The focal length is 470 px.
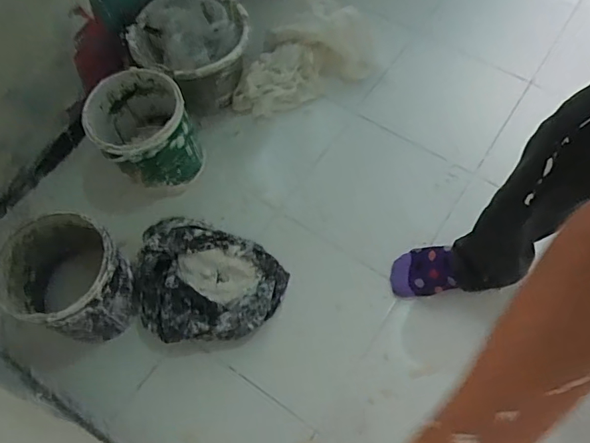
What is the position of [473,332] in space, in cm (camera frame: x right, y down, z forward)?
(30.8, 19.2, 80.4)

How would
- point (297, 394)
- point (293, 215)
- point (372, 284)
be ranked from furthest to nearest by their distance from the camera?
point (293, 215) > point (372, 284) > point (297, 394)

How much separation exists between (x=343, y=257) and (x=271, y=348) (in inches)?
9.23

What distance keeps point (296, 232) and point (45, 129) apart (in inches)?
24.46

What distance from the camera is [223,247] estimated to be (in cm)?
93.6

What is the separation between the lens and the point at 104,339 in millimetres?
907

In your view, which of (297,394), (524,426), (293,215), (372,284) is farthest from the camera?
(293,215)

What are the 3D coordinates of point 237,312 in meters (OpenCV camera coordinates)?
(-0.101, 0.161, 0.834)

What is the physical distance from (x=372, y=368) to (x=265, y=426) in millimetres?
205

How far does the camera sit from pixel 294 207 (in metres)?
1.036

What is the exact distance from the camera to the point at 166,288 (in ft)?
2.781

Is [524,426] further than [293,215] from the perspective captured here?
No

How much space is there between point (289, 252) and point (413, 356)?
0.311m

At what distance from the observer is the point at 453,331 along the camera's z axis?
0.816 m

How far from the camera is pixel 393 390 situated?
2.586 feet

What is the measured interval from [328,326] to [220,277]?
0.231m

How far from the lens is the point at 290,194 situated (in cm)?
104.8

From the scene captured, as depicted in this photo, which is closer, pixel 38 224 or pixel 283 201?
pixel 38 224

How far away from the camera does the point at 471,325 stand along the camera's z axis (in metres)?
0.815

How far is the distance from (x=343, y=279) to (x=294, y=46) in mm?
534

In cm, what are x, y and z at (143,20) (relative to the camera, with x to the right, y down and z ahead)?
(-33.6, -44.4, 106.8)

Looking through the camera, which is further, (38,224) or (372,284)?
(372,284)

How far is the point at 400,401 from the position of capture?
2.547 ft
